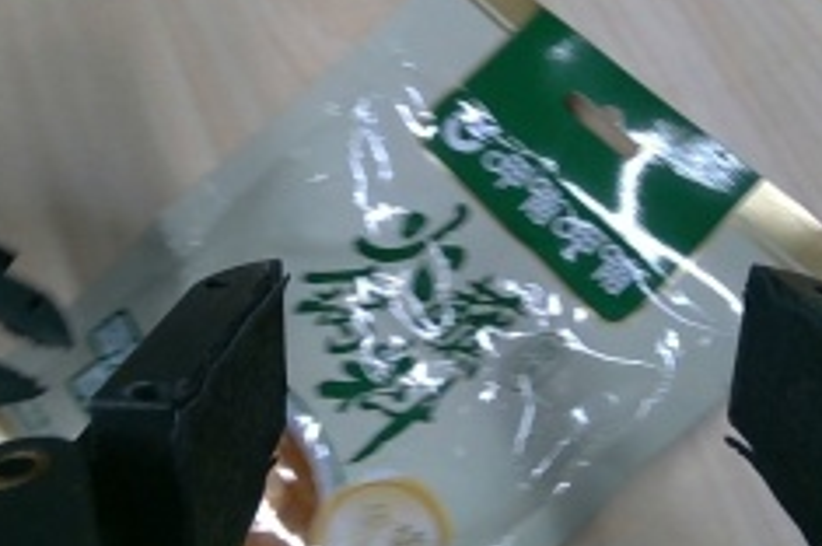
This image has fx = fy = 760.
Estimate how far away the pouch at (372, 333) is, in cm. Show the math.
Physical size ≈ 13.0 cm
Opposite edges: (222, 169), (564, 544)
Size in pixels = √((564 - 222)² + (544 - 169)²) = 508 px
Depth = focal length × physical size / size in pixels = 760 × 13.0 / 508 = 19.4 cm
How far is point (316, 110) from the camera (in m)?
0.21
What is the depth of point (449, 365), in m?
0.18
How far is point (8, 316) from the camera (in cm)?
15.9
